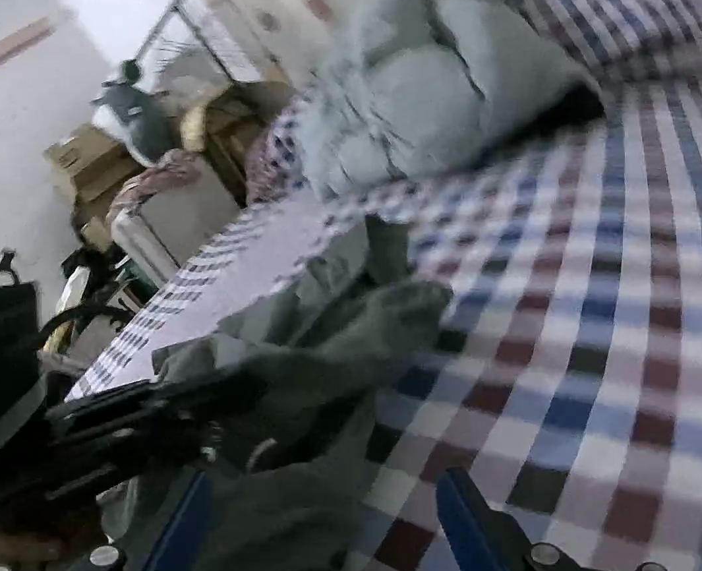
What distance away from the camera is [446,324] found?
0.970 feet

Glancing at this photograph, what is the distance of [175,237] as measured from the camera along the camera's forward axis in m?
1.375

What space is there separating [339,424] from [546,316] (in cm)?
15.7

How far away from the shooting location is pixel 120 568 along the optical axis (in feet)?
0.187

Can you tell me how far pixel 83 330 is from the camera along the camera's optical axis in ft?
4.702

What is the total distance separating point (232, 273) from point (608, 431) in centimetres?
68.6

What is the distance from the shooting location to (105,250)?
1.658 meters

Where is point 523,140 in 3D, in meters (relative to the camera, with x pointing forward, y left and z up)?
(0.529, -0.248, 0.221)

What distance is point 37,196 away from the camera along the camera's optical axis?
5.309 feet

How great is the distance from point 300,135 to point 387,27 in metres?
0.453

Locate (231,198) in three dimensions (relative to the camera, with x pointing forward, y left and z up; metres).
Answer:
(1.545, 0.466, 0.360)

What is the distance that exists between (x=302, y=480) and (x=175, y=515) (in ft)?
0.363

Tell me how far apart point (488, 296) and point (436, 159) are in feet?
0.941

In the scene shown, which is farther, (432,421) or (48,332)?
(48,332)

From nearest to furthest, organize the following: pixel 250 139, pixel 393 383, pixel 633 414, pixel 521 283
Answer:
pixel 633 414 → pixel 393 383 → pixel 521 283 → pixel 250 139

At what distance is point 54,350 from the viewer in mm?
1318

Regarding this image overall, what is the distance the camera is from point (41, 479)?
10.9 centimetres

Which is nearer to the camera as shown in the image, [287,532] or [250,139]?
[287,532]

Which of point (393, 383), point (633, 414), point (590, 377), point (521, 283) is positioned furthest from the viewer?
point (521, 283)

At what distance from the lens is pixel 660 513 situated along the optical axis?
11.4cm

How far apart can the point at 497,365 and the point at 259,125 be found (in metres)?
1.589

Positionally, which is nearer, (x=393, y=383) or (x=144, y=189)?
(x=393, y=383)

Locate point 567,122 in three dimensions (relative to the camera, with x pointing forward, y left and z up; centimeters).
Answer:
(48.0, -29.9, 24.3)
